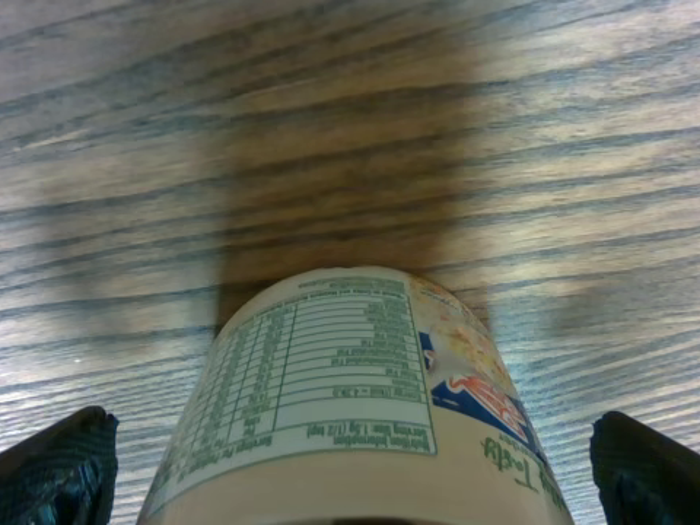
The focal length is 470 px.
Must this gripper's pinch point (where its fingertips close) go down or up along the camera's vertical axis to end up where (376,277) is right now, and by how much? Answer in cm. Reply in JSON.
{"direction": "up", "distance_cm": 3.1}

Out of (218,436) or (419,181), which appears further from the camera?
(419,181)

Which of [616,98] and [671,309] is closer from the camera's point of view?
[616,98]

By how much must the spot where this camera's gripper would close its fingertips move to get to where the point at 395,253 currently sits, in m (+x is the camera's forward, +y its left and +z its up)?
(0.004, -0.007, 0.036)

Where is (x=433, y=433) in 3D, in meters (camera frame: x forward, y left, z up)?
(0.065, -0.012, -0.024)

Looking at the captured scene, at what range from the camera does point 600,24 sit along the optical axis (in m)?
0.079

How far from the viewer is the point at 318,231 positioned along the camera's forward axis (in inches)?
3.81

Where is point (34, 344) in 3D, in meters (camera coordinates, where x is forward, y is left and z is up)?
(0.109, 0.072, -0.019)

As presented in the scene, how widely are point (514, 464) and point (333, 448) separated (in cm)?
2.7

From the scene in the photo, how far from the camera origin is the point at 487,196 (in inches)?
3.68

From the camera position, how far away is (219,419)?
73 millimetres

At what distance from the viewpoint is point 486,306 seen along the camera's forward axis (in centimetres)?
10.5

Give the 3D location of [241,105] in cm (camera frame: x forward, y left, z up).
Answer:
(8.6, 2.0, 2.8)

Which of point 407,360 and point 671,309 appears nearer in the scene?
point 407,360

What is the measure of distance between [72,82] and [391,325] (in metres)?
0.071

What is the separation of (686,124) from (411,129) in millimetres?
52

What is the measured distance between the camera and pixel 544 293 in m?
0.104

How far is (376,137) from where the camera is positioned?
0.290ft

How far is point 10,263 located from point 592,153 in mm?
120

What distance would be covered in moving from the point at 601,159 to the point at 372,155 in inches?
1.76

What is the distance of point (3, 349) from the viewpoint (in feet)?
0.361

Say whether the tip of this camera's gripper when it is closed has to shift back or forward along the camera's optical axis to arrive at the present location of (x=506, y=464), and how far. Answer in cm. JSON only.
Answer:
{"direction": "back", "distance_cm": 2.9}

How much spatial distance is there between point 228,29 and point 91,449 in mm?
79

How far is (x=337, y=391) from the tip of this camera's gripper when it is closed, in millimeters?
30

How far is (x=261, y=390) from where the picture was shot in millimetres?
74
